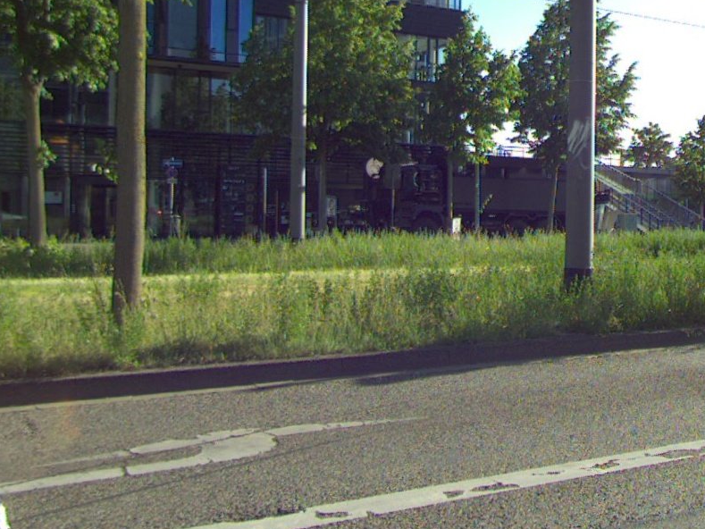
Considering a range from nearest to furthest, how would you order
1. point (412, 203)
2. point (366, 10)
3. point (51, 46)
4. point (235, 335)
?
point (235, 335), point (51, 46), point (366, 10), point (412, 203)

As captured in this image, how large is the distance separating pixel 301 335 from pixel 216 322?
0.77 meters

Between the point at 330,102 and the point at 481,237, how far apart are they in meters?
11.6

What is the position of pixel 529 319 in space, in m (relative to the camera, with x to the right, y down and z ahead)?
(1.78, 0.54, 8.74)

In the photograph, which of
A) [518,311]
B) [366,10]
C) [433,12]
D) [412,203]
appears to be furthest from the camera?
[433,12]

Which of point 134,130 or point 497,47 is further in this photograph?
point 497,47

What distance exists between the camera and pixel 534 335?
8274mm

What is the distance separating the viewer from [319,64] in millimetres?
31151

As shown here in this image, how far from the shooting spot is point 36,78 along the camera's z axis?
18436mm

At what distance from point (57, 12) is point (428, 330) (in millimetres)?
11414

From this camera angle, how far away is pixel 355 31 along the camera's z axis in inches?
1221

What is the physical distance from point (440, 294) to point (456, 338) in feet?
2.50

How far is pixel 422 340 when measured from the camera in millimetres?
8092

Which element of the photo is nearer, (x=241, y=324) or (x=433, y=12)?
(x=241, y=324)

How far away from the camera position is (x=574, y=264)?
32.1 ft

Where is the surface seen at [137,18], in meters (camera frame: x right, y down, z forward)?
(-1.84, -2.07, 7.96)

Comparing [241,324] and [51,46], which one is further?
[51,46]

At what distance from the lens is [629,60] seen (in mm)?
34515

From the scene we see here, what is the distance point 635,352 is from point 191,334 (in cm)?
407

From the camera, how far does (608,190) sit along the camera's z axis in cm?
6540

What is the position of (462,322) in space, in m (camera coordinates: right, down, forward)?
(1.06, 0.53, 8.39)

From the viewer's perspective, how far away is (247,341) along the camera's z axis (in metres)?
7.84

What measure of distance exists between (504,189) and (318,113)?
985 centimetres
